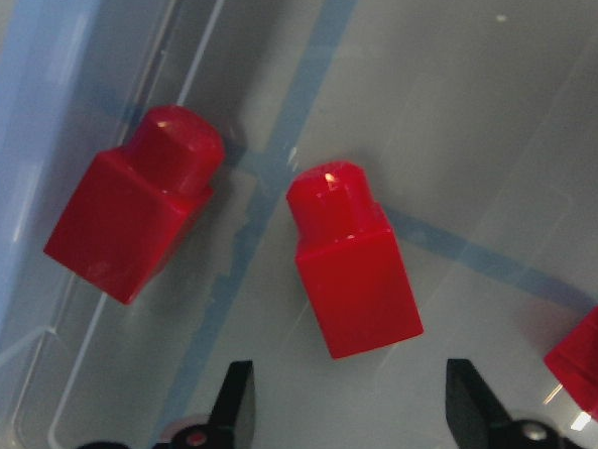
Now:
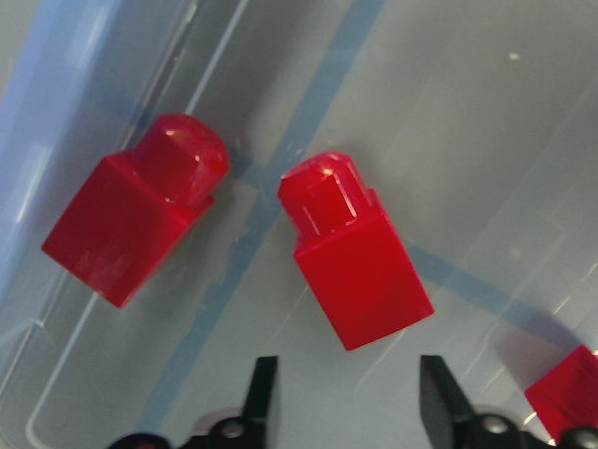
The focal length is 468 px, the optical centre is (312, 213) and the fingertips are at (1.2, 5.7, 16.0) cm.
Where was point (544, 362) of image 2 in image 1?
[561, 327]
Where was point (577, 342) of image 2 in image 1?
[593, 303]
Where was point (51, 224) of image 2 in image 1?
[52, 225]
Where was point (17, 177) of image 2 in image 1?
[14, 184]
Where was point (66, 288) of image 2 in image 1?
[74, 291]
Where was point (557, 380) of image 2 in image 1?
[576, 344]
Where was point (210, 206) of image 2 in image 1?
[209, 197]
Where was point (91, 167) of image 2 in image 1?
[86, 165]
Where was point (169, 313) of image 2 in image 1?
[179, 308]
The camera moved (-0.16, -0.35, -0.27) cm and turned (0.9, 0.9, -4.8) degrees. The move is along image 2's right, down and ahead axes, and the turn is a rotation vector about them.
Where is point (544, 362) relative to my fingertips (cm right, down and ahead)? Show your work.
In image 1: (561, 327)
Lens distortion: small
Corrected for the turn = (561, 327) rotated by (-0.9, -0.9, 4.8) degrees = (542, 354)
Parallax in y = 354 - 362 = -8 px, too small to triangulate
Estimated depth ≈ 19.0 cm
Right of the camera = (x - centre x) · depth / focal length = (544 - 312) · 19.0 / 468 = 9.4 cm
Down from the camera = (y - centre y) · depth / focal length = (362 - 213) · 19.0 / 468 = 6.0 cm
From the fingertips = (right, down, depth) - fingertips = (9.4, 6.0, 19.0) - (1.2, 5.7, 16.0) = (8.2, 0.3, 3.0) cm
Between the fingers? no
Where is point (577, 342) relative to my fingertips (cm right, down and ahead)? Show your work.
In image 1: (593, 303)
Lens distortion: small
Corrected for the turn = (593, 303) rotated by (-0.9, -0.9, 4.8) degrees = (575, 333)
Parallax in y = 333 - 342 = -9 px, too small to triangulate
Estimated depth ≈ 18.7 cm
Right of the camera = (x - centre x) · depth / focal length = (577 - 312) · 18.7 / 468 = 10.6 cm
Down from the camera = (y - centre y) · depth / focal length = (342 - 213) · 18.7 / 468 = 5.2 cm
From the fingertips = (right, down, depth) - fingertips = (10.6, 5.2, 18.7) - (1.2, 5.7, 16.0) = (9.4, -0.5, 2.7) cm
Between the fingers? no
